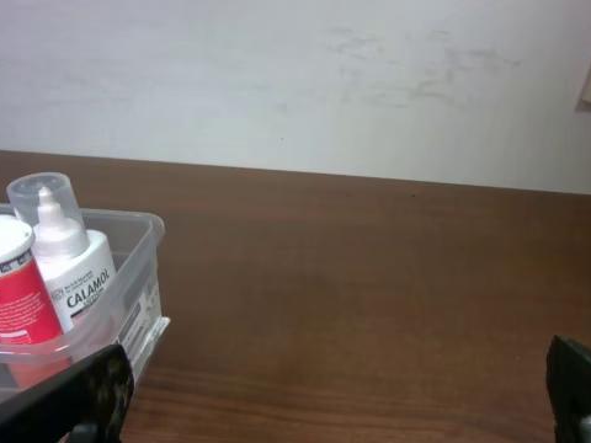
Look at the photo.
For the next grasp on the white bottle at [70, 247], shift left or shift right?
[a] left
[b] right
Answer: [a] left
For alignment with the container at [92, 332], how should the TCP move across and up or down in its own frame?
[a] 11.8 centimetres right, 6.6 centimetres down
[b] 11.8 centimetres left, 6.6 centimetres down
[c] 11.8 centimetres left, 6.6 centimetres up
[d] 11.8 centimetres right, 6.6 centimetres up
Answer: [b] 11.8 centimetres left, 6.6 centimetres down
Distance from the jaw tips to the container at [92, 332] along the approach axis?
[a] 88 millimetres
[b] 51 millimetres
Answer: [a] 88 millimetres
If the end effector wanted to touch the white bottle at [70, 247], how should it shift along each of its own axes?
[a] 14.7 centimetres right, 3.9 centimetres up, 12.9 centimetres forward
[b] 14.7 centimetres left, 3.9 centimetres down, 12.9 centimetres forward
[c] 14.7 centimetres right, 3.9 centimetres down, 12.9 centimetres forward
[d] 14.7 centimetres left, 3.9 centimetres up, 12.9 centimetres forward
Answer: [b] 14.7 centimetres left, 3.9 centimetres down, 12.9 centimetres forward
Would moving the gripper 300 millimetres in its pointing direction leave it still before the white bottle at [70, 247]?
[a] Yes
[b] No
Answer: [b] No
